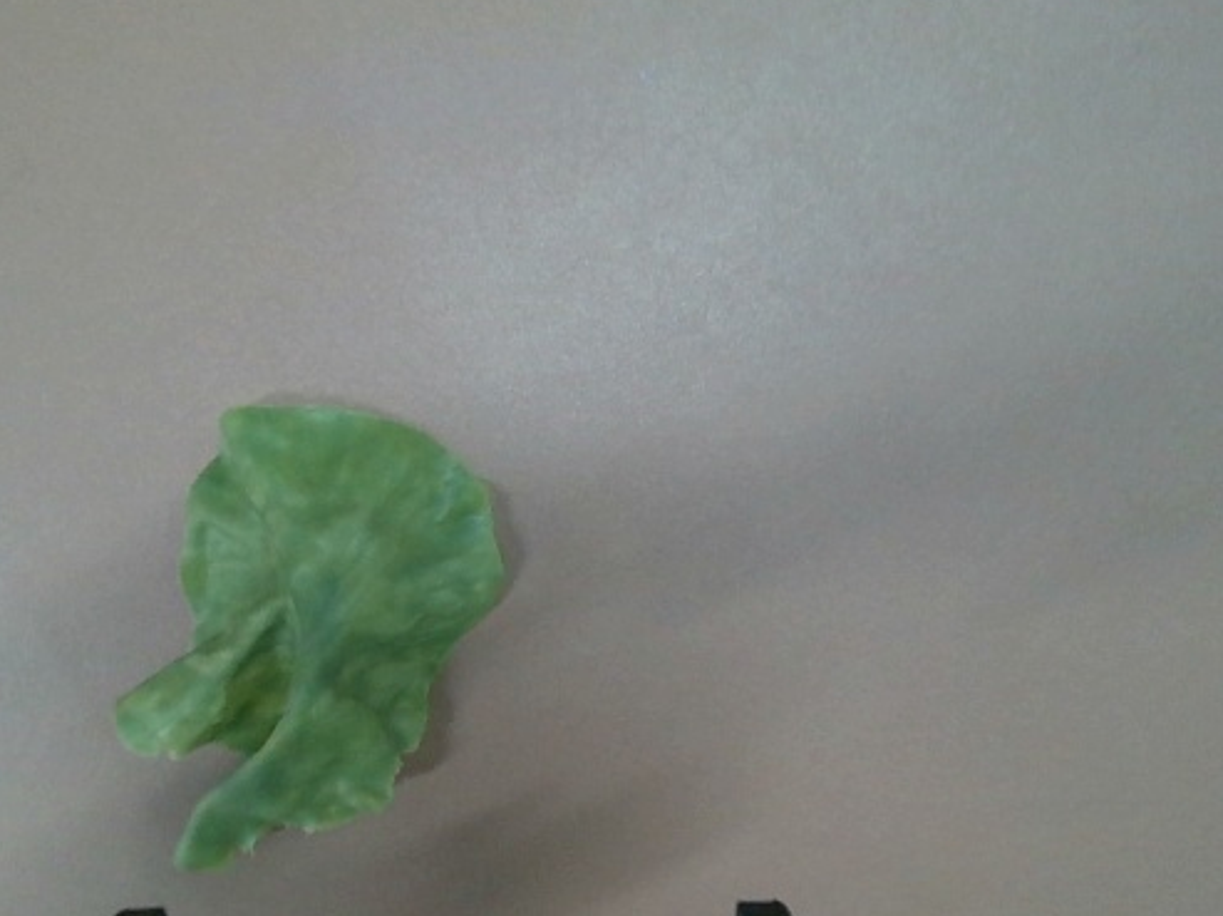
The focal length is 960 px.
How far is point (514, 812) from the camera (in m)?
0.28
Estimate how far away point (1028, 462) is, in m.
0.27
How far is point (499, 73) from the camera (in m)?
0.25
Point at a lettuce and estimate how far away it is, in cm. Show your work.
Location: (321, 621)
Endpoints: (243, 852), (385, 418)
Size in the image = √((385 − 243)² + (852 − 418)²) = 457 px
Physical size ≈ 12.9 cm
Distance = focal length × physical size / size in the image = 960 × 12.9 / 457 = 27.1 cm
